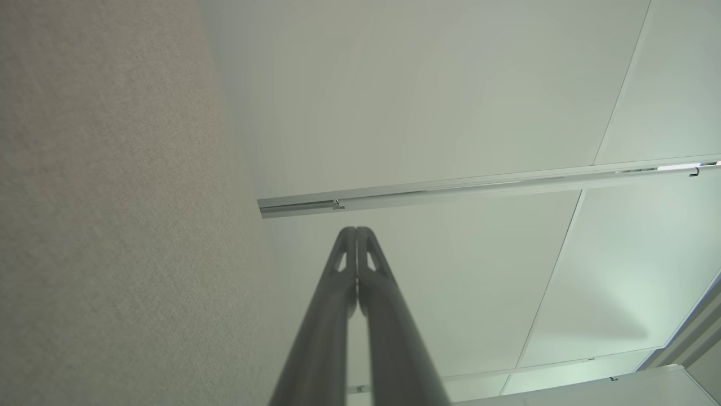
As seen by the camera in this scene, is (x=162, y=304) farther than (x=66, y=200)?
Yes

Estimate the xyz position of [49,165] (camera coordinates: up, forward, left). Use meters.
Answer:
(0.024, 0.126, 0.150)

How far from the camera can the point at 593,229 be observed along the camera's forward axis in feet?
2.569

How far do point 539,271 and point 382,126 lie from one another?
0.690 meters

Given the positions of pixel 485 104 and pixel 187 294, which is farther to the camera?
pixel 485 104

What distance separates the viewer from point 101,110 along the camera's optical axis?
0.157 metres

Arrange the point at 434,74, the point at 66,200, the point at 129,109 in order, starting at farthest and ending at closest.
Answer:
the point at 434,74, the point at 129,109, the point at 66,200

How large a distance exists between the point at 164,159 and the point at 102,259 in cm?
9.0

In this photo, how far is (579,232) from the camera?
2.579 ft

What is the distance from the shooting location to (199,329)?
23.2 centimetres

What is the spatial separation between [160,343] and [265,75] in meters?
0.503

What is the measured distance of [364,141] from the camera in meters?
0.614

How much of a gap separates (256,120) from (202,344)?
46.2 cm

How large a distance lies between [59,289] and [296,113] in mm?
508

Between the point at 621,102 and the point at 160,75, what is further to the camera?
the point at 621,102

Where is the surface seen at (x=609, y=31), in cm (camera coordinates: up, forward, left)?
(36.6, 52.1, -49.7)

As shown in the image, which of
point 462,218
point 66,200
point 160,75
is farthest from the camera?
point 462,218

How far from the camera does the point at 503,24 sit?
1.684ft

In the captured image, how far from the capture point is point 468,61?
0.544 metres

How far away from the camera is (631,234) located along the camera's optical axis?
0.795 m

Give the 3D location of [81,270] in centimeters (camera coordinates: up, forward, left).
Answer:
(-2.9, 13.9, 14.6)

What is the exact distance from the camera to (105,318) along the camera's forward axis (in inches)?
5.88

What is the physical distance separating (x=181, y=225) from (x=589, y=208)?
0.960m
